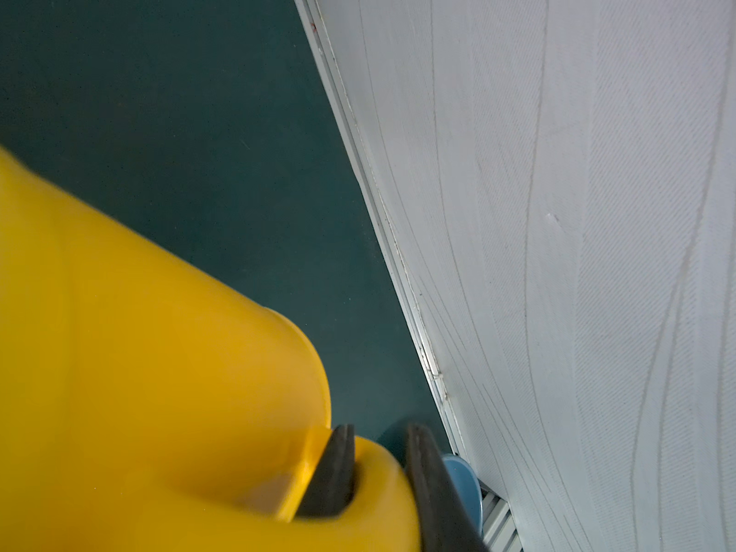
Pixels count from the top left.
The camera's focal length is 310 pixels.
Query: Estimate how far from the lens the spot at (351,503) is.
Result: The depth is 6.5 centimetres.
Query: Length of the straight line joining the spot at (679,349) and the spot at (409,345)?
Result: They're about 22.2 centimetres apart.
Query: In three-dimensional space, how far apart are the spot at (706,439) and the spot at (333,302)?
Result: They're about 29.8 centimetres apart.
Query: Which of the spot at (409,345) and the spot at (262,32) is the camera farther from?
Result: The more distant is the spot at (409,345).
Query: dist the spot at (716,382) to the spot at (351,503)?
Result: Roughly 27.0 centimetres in a straight line.
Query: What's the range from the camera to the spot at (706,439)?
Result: Roughly 21.5 centimetres from the viewpoint.
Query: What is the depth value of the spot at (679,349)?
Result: It's roughly 20.9 centimetres from the lens.
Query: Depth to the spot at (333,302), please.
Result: Depth: 30.2 centimetres.
